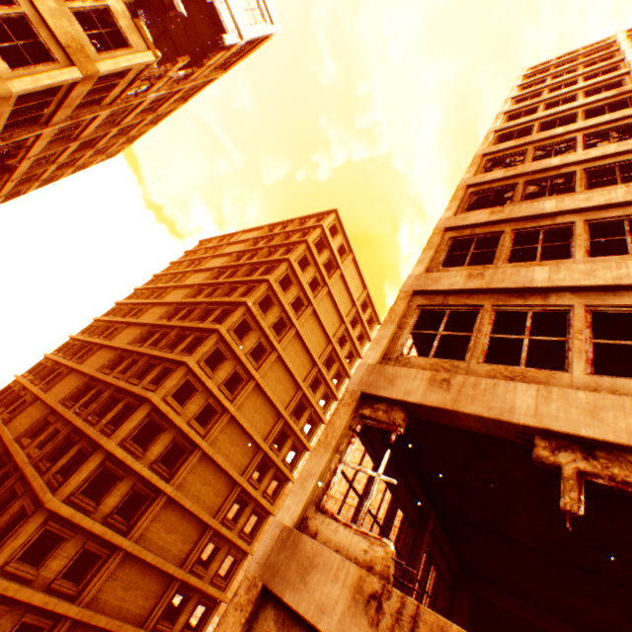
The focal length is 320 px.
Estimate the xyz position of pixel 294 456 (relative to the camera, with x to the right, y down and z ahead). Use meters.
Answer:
(-1.94, 12.84, 28.83)

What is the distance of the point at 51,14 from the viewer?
10297 mm

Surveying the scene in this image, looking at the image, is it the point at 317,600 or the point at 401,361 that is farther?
the point at 401,361

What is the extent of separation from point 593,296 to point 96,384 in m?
28.1

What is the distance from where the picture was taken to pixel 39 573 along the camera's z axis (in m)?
14.8

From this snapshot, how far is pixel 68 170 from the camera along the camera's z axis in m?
26.7

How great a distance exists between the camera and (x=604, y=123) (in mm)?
10406

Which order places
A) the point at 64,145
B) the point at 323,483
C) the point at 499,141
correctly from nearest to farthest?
the point at 323,483, the point at 499,141, the point at 64,145

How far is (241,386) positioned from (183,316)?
28.6ft

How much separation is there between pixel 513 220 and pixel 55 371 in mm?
36975

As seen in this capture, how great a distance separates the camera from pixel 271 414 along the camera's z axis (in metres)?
26.3

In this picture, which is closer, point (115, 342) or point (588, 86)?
point (588, 86)

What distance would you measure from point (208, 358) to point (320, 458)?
23.6 m

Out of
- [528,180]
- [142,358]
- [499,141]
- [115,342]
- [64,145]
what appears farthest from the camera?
[115,342]

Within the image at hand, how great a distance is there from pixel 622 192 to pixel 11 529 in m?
31.1

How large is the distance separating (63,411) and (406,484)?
24.0 metres

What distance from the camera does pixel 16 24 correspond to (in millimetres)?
11305

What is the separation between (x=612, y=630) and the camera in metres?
7.85

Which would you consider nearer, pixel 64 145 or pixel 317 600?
pixel 317 600

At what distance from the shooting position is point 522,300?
5.94 metres

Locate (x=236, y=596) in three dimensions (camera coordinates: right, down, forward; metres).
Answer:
(-0.98, 3.48, 3.91)

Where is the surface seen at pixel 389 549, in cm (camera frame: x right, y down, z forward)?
(88, 280, 379)

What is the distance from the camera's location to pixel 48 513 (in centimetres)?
1502
